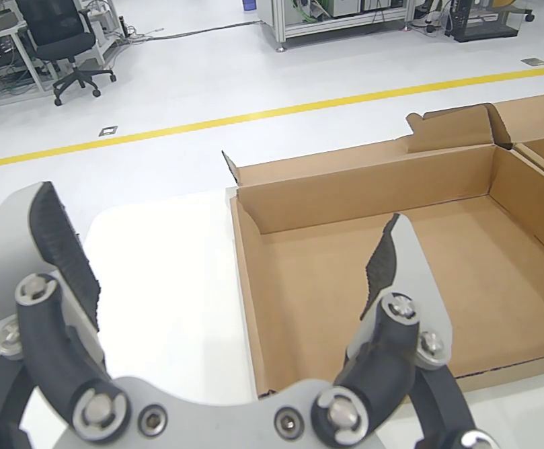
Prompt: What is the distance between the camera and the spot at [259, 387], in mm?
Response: About 221 mm.

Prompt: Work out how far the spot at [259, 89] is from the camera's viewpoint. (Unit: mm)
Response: I'd estimate 2360 mm.

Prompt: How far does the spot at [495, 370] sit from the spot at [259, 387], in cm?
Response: I'd say 17.9 cm.

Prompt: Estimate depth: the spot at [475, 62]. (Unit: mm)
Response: Looks like 2375 mm.

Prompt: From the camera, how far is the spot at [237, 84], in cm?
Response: Somewhere near 244.6 cm.

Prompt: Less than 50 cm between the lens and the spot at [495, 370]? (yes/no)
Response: Yes

